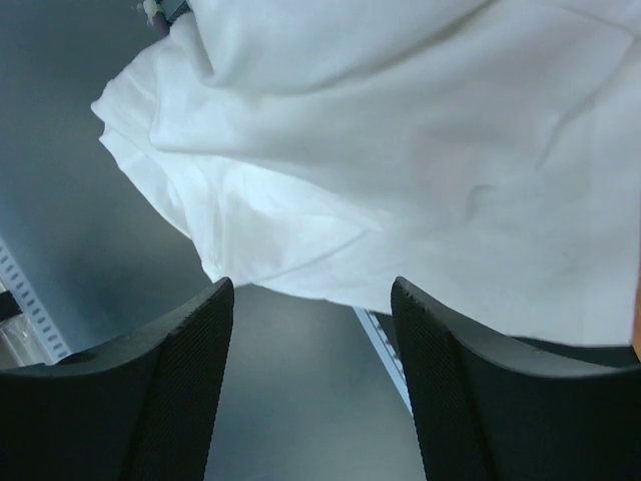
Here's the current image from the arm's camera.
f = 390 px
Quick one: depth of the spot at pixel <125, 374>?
68 millimeters
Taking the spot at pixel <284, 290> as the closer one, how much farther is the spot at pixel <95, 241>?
74 millimeters
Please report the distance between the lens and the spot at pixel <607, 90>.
168 millimeters
